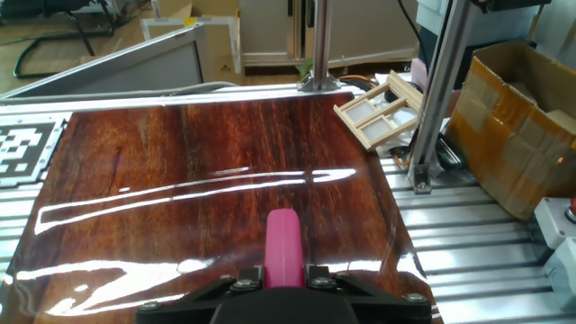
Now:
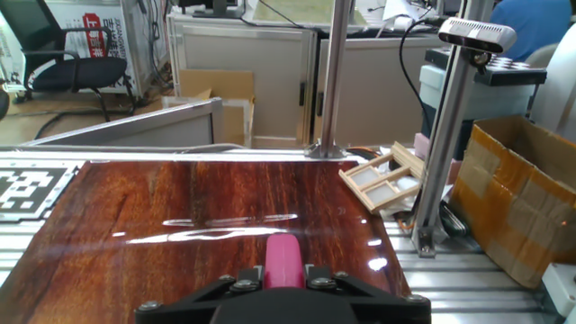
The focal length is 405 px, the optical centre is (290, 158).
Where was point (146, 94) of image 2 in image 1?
[123, 11]
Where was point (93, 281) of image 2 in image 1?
[100, 243]
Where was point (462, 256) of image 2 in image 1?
[457, 189]
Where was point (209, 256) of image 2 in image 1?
[211, 209]
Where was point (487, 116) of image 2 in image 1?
[488, 40]
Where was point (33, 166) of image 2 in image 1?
[20, 122]
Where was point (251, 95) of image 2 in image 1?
[236, 9]
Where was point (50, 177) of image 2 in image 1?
[40, 134]
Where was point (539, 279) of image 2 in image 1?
[531, 211]
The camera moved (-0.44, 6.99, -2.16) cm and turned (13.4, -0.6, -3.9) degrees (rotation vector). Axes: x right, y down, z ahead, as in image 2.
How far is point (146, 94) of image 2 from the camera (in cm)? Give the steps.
Same point in image 1: (123, 11)
Lens distortion: small
Corrected for the turn = (123, 11) rotated by (-13.4, 0.6, 3.9) degrees = (144, 102)
Shift in y = 102 - 94 = 8 px, too small to triangulate
Estimated depth: about 335.1 cm
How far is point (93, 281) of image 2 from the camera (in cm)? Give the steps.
Same point in image 1: (100, 243)
Lens distortion: small
Corrected for the turn = (100, 243) rotated by (-13.4, 0.6, 3.9) degrees = (82, 334)
Shift in y = 334 - 281 = 53 px
Pixels from centre = 334 - 158 = 176 px
Depth = (focal length * move down - pixels from centre * move ahead) / shift = (405 * 6.99 - 176 * (-2.16)) / 53 = (2830.95 - (-380.16)) / 53 = 3211.11 / 53 = 60.6 cm
